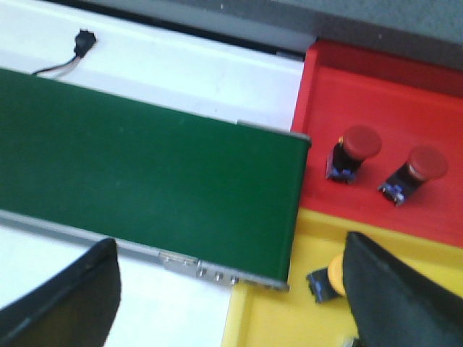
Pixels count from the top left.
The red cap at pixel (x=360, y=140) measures 0.038 m across.
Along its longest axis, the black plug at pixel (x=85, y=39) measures 0.038 m.
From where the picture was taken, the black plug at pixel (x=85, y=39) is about 0.480 m away.
